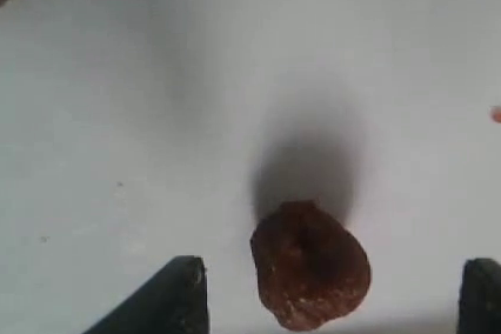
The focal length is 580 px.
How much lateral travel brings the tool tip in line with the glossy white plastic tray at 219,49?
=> Roughly 2.7cm to the left.
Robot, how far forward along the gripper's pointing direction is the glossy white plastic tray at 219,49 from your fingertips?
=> Around 3.7cm to go.
